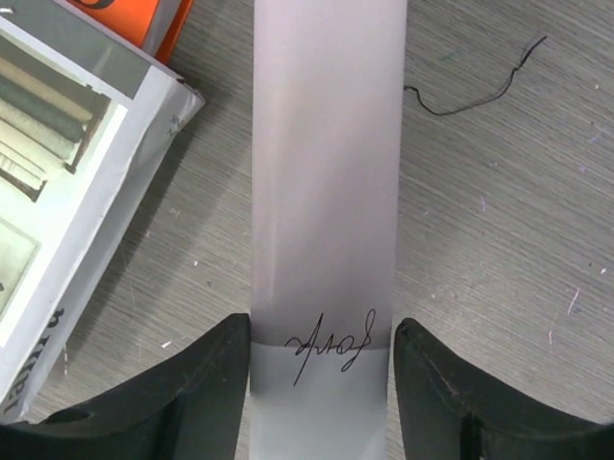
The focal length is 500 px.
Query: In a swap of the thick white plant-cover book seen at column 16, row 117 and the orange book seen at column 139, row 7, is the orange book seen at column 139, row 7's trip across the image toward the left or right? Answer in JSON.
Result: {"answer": "left"}
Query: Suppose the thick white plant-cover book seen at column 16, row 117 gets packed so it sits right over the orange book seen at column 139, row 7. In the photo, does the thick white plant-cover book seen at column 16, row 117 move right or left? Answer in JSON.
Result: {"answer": "right"}
